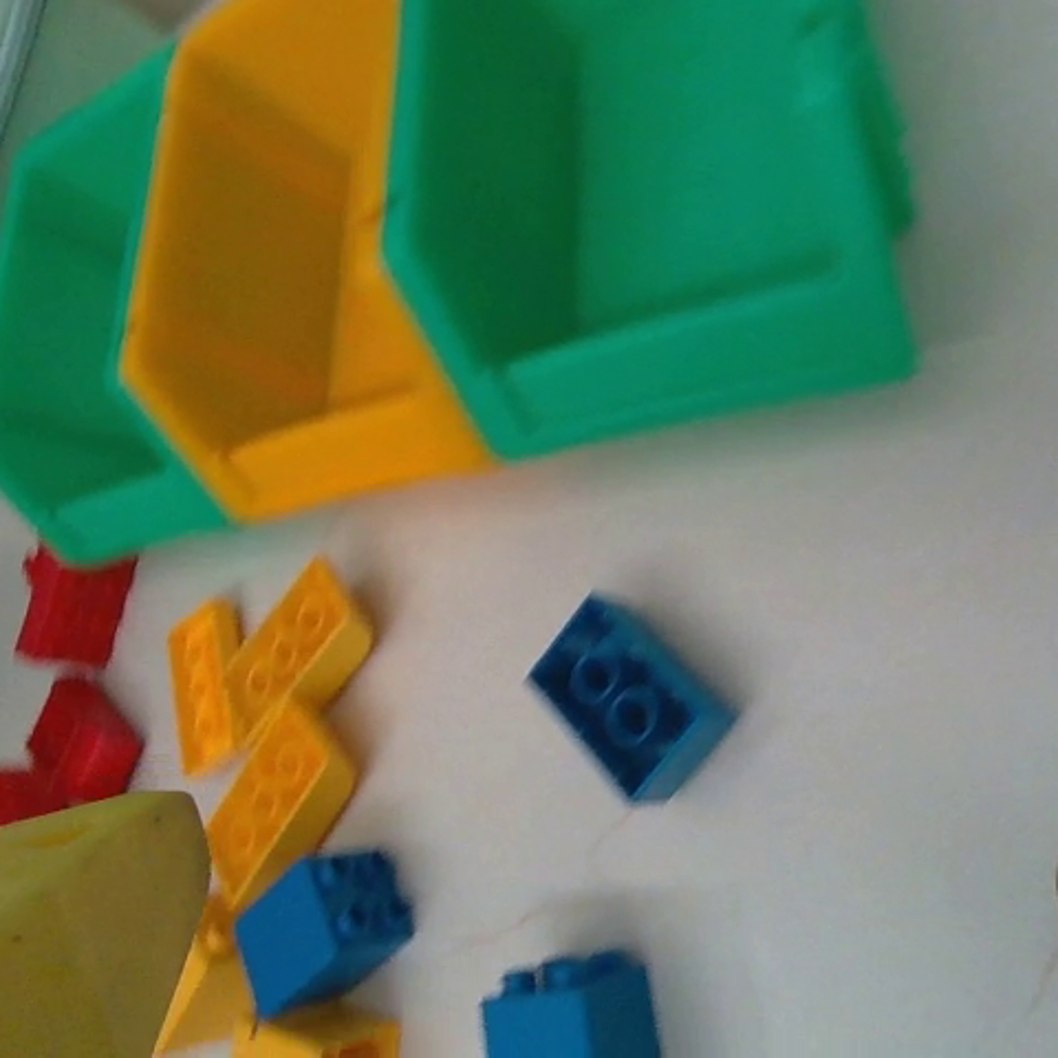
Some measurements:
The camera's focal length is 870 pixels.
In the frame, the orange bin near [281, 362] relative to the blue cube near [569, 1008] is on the left.
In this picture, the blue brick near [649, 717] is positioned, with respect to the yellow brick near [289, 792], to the right.
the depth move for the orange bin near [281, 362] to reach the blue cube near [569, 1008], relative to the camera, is closer
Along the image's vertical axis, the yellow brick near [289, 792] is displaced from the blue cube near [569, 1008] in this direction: up.
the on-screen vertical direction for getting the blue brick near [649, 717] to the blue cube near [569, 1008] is down
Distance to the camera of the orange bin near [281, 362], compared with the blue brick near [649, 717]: farther.
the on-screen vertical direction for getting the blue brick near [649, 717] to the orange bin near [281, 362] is up
